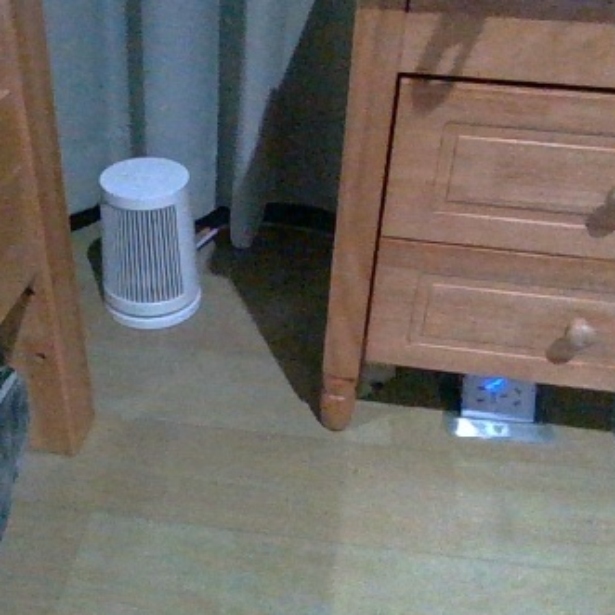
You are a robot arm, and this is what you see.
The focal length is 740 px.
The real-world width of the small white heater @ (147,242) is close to 116 millimeters.
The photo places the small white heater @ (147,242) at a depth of 901 millimeters.
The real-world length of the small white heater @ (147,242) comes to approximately 213 millimeters.
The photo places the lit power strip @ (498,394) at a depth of 781 millimeters.
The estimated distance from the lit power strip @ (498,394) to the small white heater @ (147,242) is 436 millimeters.
